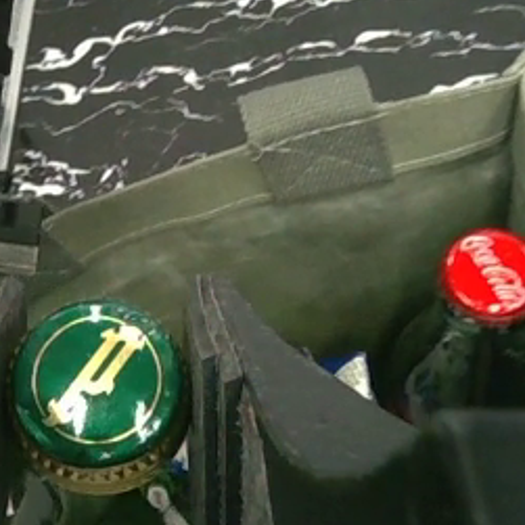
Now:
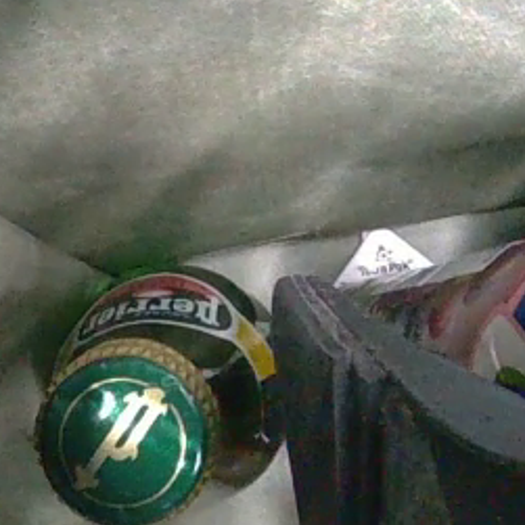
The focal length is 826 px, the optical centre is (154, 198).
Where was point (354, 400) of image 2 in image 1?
on the gripper
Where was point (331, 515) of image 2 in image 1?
on the gripper
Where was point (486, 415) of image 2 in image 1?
on the gripper
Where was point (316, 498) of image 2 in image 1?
on the gripper
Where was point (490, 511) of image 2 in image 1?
on the gripper
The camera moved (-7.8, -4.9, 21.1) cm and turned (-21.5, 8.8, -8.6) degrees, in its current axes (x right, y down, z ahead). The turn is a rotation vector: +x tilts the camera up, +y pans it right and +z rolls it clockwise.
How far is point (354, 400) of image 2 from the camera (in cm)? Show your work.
Same point in image 1: it moves with the camera, so can't triangulate
Depth by eye ≈ 9.6 cm
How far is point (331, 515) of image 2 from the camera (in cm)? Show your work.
Same point in image 1: it moves with the camera, so can't triangulate
Depth by eye ≈ 10.7 cm
